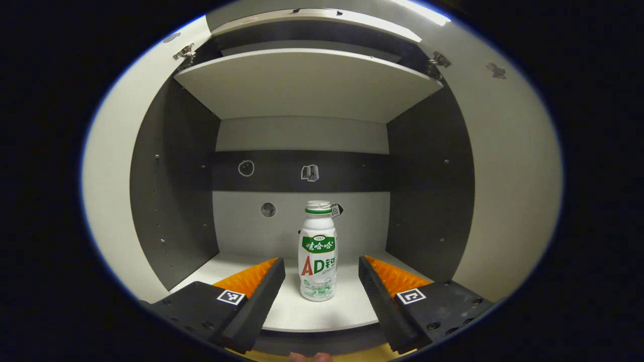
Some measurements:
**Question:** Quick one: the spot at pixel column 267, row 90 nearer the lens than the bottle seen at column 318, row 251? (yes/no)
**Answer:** no

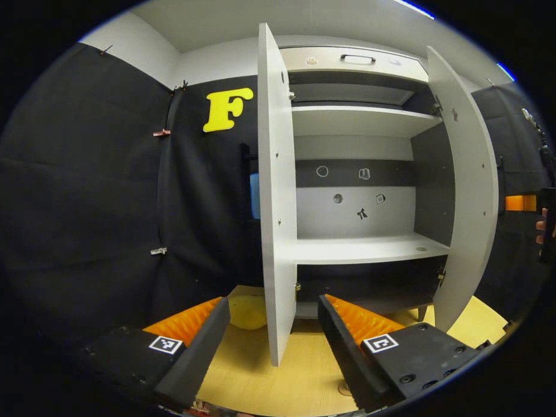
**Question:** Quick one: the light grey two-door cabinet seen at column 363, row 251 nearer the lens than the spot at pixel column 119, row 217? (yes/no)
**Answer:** yes

